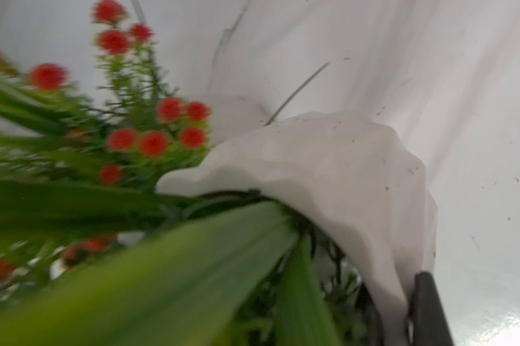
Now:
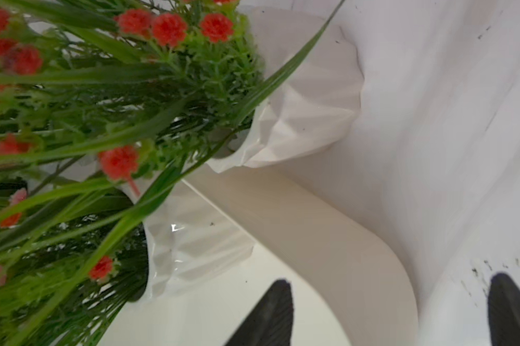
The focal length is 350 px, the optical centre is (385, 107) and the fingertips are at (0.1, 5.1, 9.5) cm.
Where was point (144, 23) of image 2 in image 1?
[130, 140]
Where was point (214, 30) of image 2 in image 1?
[192, 140]
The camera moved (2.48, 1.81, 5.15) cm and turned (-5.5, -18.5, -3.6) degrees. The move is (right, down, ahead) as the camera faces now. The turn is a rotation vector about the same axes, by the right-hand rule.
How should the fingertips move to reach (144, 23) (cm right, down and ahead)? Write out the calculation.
Same point in image 1: (130, 140)
Lens distortion: small
Corrected for the turn = (130, 140) rotated by (5.5, 18.5, 3.6) degrees = (274, 93)
Parallax in x = 274 - 144 = 130 px
Pixels from centre = 274 - 385 = -111 px
Depth = (focal length * move right - pixels from centre * move ahead) / parallax = (350 * 2.48 - (-111) * 5.15) / 130 = (868 - (-571.65)) / 130 = 1439.65 / 130 = 11.1 cm
Right of the camera ~ -7.6 cm
Down from the camera ~ -2.5 cm
From the fingertips = (right, down, depth) - fingertips = (-7.6, -2.5, 11.1) - (0.1, 5.1, 9.5) = (-7.7, -7.6, 1.6) cm
Would closing now pinch that exact spot? no
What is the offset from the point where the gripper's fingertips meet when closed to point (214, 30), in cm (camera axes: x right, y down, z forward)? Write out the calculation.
Same point in image 1: (192, 140)
Lens distortion: small
Corrected for the turn = (192, 140) rotated by (5.5, 18.5, 3.6) degrees = (321, 97)
Parallax in x = 321 - 214 = 107 px
Pixels from centre = 321 - 385 = -64 px
Depth = (focal length * move right - pixels from centre * move ahead) / parallax = (350 * 2.48 - (-64) * 5.15) / 107 = (868 - (-329.6)) / 107 = 1197.6 / 107 = 11.2 cm
Right of the camera ~ -5.5 cm
Down from the camera ~ -2.3 cm
From the fingertips = (right, down, depth) - fingertips = (-5.5, -2.3, 11.2) - (0.1, 5.1, 9.5) = (-5.6, -7.4, 1.7) cm
Would closing now pinch that exact spot? no
